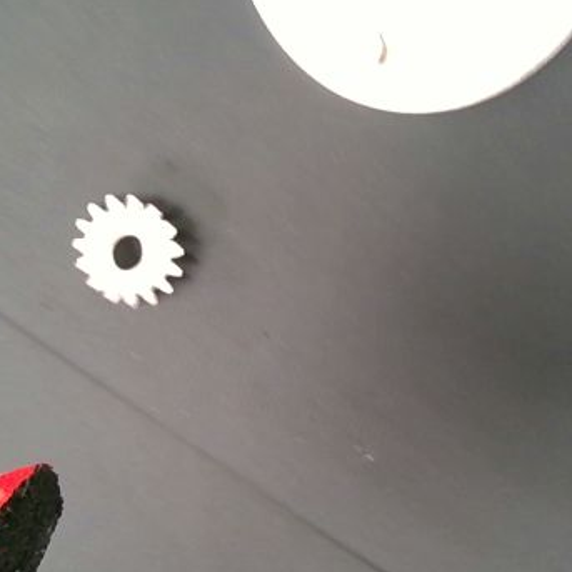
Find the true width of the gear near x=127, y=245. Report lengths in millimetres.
Something like 39 millimetres.
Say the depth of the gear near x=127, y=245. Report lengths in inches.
9.9 inches from the camera.
